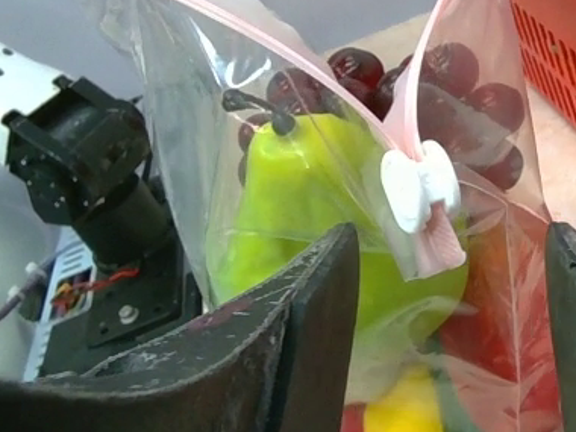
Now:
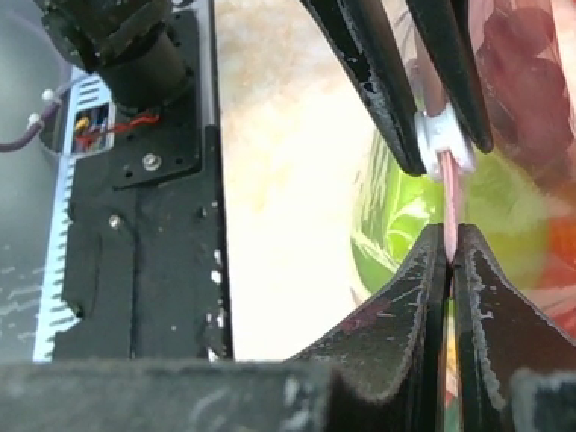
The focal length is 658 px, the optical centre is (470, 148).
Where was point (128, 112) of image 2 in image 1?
[107, 270]
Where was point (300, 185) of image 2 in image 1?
hidden
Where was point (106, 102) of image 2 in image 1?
[89, 266]
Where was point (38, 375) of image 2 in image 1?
on the gripper
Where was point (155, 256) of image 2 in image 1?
hidden
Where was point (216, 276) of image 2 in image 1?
hidden
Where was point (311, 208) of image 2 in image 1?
hidden
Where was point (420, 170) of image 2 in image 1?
moved
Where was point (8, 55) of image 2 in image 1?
out of view
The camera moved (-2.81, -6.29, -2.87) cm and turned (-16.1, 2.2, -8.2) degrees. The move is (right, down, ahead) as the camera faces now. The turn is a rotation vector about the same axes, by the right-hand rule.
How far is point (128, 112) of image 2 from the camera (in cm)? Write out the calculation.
Match in image 1: (107, 270)
Lens distortion: small
With the camera's turn undone = (107, 270) rotated by (16.1, -2.2, 8.2) degrees = (73, 29)
Shift in y = 29 - 112 = -83 px
Pixels from centre = 29 - 148 = -119 px
Depth = (focal length * move down - pixels from centre * move ahead) / shift = (658 * (-6.29) - (-119) * (-2.87)) / (-83) = (-4138.82 - 341.53) / (-83) = -4480.35 / (-83) = 54.0 cm
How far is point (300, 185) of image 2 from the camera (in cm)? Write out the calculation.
Match in image 1: hidden, so can't triangulate
Estimated depth: about 50.4 cm
